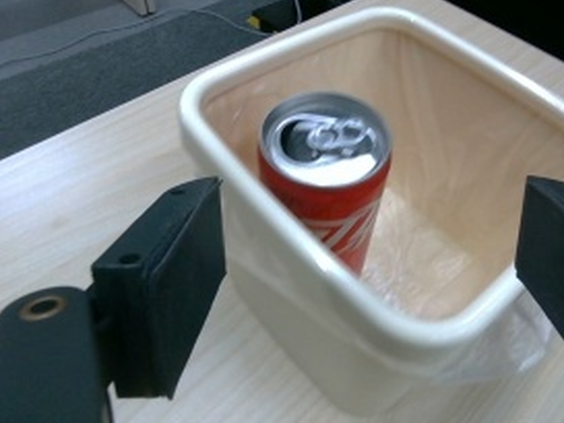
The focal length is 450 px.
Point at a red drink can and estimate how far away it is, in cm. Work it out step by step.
Pixel: (327, 180)
Endpoints: (259, 159), (380, 193)
Apparent span = √((380 - 259)² + (193 - 159)²) = 126 px
Physical span ≈ 5.0 cm
Depth = focal length · physical span / apparent span = 450 · 5.0 / 126 = 17.9 cm
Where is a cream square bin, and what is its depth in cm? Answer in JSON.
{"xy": [387, 324], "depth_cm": 14.0}
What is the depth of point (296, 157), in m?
0.178
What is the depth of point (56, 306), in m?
0.063
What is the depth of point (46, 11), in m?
1.540
